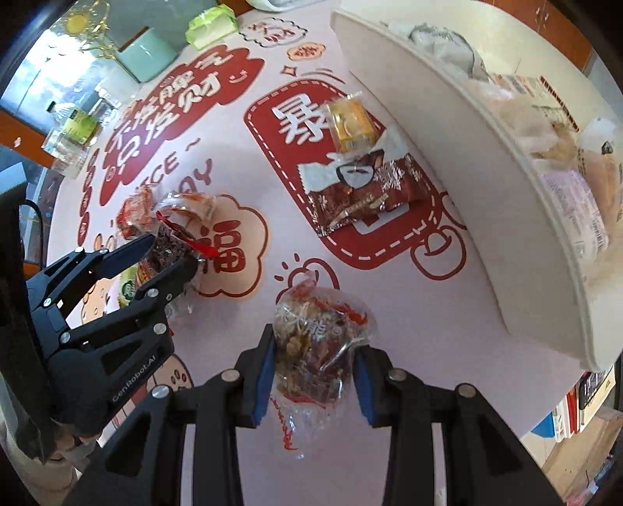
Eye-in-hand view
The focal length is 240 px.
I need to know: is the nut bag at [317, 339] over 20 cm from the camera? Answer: no
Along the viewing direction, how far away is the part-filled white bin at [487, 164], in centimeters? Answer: The part-filled white bin at [487, 164] sits about 8.0 cm away.
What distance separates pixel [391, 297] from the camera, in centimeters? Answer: 14.3 cm or so.
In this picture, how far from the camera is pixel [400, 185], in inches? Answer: Close to 5.4 in.
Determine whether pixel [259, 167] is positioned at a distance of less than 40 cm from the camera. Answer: yes
